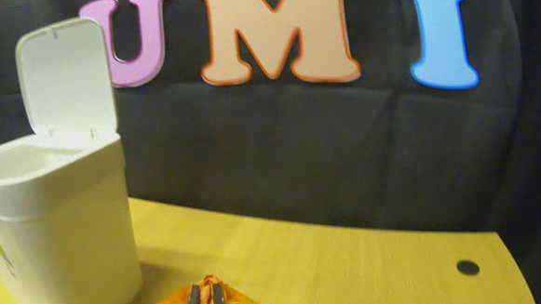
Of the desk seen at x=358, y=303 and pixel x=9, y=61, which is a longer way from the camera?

Pixel x=9, y=61.

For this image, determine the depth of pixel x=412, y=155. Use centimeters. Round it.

Around 62 centimeters.

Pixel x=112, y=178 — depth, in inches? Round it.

Around 12 inches.

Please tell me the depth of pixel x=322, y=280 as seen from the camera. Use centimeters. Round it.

Around 45 centimeters.

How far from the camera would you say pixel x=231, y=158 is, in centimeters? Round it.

Around 70 centimeters.

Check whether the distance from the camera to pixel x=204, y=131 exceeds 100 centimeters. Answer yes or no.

No.

